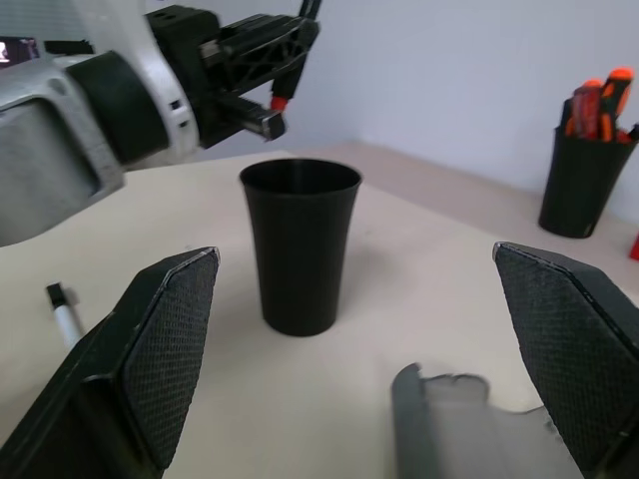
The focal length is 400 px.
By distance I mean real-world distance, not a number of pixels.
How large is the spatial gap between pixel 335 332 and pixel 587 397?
0.231 m

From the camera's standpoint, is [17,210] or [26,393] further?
[26,393]

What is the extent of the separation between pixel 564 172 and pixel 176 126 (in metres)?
0.434

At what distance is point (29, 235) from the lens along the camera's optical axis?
149 millimetres

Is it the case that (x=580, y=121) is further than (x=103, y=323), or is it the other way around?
(x=580, y=121)

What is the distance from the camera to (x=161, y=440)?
0.216ft

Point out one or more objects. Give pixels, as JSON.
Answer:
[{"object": "grey case", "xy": [439, 413]}]

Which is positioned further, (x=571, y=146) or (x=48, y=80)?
(x=571, y=146)

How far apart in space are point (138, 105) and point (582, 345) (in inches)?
6.60

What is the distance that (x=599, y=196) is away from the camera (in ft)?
1.413

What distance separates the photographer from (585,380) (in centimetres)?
6.6

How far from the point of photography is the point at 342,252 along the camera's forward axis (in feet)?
0.860

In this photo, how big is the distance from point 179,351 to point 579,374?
72mm

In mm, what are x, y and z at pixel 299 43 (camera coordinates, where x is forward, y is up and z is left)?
(198, 99, 8)

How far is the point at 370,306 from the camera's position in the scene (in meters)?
0.317

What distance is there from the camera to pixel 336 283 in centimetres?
27.1

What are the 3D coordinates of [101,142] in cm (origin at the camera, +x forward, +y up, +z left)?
(15.6, 3.9, 8.5)

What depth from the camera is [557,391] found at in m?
0.074
